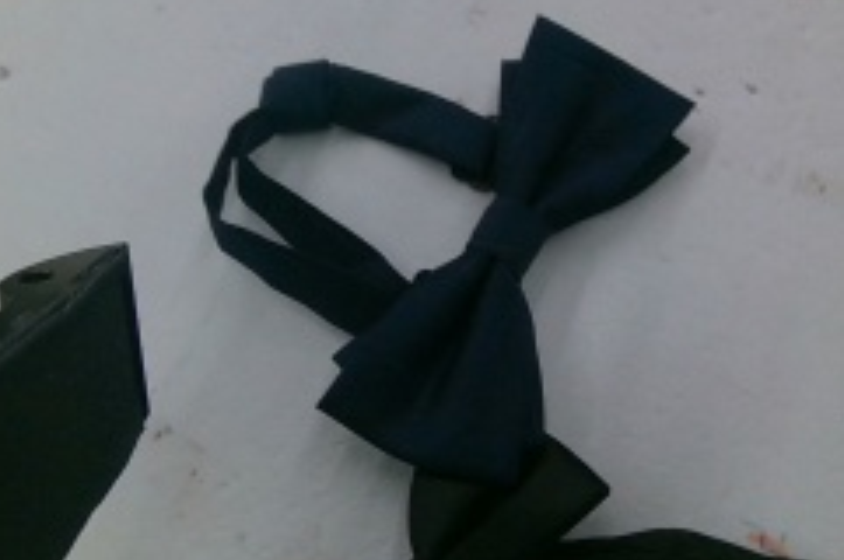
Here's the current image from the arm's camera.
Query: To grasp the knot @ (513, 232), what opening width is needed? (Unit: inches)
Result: about 0.7 in
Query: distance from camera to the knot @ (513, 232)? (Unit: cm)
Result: about 18.7 cm
